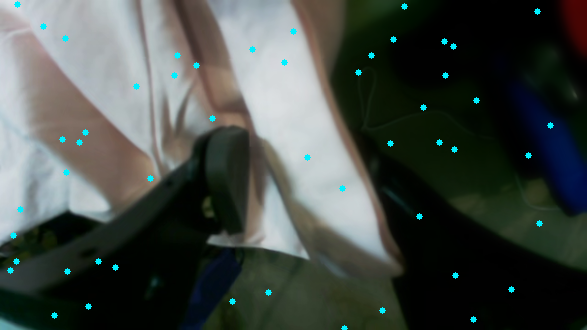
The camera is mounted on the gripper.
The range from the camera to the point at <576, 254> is 25.1 in.
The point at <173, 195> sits 2.8 in from the camera.
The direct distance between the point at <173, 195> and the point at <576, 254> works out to 38.6 in.
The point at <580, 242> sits 24.8 in from the camera.
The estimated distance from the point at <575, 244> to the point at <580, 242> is 0.4 in.
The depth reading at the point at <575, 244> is 25.0 in.
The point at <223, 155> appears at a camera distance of 3.3 in.
